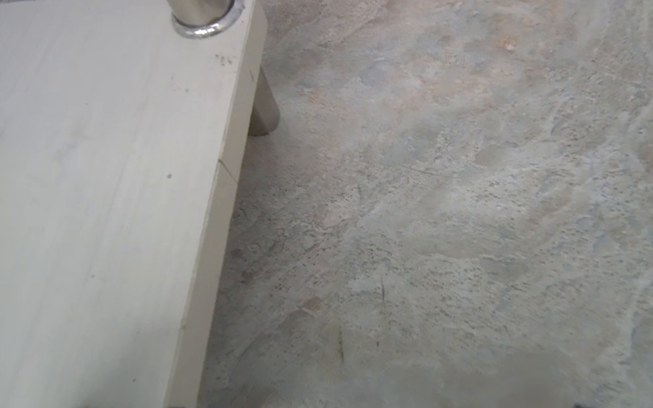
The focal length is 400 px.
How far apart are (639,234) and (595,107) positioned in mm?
69

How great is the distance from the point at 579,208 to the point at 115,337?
0.607 ft

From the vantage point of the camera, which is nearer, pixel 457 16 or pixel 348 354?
pixel 348 354

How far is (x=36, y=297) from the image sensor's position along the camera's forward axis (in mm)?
132

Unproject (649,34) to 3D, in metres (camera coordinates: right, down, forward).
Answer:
(0.185, -0.091, 0.207)

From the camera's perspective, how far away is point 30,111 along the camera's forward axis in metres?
0.171

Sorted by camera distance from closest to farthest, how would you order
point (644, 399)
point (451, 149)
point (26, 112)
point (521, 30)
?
point (644, 399)
point (26, 112)
point (451, 149)
point (521, 30)

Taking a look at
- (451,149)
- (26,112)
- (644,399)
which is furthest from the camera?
(451,149)

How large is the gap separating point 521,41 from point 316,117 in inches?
5.04

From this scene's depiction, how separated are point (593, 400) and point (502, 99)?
141 millimetres

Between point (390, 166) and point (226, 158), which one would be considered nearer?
point (226, 158)

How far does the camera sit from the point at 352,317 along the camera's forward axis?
0.175 meters

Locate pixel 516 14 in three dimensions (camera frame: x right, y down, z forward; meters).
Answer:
(0.117, -0.110, 0.234)

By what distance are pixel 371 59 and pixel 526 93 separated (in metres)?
0.091

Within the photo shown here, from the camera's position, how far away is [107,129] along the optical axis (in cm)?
15.9

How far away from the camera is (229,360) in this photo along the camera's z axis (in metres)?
0.179

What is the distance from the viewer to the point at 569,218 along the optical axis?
171 millimetres

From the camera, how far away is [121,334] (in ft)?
0.399

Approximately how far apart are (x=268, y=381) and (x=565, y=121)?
185 millimetres

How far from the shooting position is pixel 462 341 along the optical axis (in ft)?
0.524

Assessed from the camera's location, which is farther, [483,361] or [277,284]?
[277,284]

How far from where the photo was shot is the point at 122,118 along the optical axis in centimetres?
16.0

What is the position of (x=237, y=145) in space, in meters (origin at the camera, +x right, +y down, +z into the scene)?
(-0.032, -0.020, 0.154)
